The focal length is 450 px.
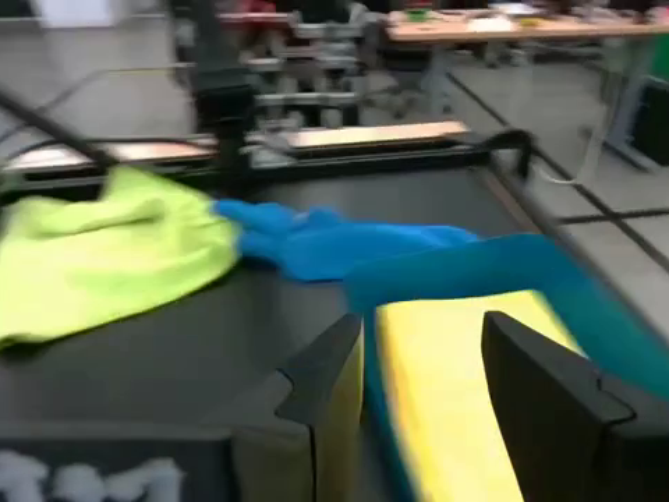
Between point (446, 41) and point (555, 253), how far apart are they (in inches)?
71.71

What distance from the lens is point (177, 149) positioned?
2.360 feet

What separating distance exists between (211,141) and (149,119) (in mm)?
2895

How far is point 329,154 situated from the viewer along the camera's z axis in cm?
68.5

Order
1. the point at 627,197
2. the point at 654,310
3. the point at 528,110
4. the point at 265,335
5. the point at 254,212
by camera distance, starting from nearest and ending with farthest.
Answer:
the point at 265,335 → the point at 254,212 → the point at 654,310 → the point at 627,197 → the point at 528,110

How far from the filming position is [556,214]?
6.654 feet

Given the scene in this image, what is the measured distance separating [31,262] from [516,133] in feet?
2.04

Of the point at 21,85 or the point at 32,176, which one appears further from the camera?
the point at 21,85

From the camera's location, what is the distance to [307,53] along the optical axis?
2.05 metres

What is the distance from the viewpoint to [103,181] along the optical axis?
0.63 metres

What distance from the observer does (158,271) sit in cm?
45.7

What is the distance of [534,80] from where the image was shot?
3.58 metres

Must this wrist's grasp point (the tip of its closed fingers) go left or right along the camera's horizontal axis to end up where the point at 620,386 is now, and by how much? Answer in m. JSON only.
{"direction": "right", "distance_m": 0.022}

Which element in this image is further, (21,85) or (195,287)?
(21,85)

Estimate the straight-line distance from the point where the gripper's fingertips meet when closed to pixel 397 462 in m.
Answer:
0.21

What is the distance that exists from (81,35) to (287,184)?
5.52m

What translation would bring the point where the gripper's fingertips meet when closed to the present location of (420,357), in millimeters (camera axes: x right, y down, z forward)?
(43, 60, 227)

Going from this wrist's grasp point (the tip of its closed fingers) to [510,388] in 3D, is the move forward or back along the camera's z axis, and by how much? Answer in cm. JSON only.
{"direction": "back", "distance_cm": 2.3}

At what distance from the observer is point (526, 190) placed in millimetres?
553

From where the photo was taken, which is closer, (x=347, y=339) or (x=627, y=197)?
(x=347, y=339)

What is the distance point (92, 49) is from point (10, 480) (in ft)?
17.74

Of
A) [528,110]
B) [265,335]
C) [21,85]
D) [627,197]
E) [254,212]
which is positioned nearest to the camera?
[265,335]

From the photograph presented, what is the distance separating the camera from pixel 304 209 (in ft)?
1.87

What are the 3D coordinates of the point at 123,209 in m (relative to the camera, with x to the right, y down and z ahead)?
(-0.247, -0.048, 0.559)

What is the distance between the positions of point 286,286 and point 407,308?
13.4 centimetres

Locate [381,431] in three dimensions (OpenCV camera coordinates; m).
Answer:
(0.033, 0.125, 0.311)

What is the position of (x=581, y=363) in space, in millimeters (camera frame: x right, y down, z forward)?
(42, 19, 73)
